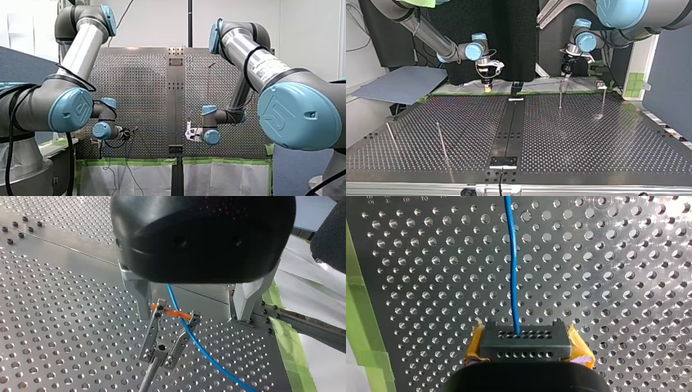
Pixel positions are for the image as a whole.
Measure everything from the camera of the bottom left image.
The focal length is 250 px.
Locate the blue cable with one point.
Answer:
(204,349)

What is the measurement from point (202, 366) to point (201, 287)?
20.0cm

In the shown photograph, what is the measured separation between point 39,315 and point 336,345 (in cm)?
55.9

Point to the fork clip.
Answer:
(151, 334)

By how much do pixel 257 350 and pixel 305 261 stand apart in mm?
634

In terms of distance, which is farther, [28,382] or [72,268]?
[72,268]

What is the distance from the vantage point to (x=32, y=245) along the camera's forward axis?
449mm

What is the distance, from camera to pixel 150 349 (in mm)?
197

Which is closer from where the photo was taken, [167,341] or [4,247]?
[167,341]

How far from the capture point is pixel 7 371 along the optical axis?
26.8 cm

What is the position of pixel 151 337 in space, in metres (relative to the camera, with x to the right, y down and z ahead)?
(-0.019, 0.028, 0.190)

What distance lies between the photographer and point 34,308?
348mm

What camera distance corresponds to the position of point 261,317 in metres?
0.507

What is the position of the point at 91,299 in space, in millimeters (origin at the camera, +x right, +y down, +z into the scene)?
(-134, -4, 391)

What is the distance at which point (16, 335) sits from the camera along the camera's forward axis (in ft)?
1.004

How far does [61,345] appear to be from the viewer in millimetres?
314

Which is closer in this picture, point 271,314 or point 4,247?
point 4,247

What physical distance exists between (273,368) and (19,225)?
535mm

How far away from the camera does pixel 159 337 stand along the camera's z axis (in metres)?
0.379
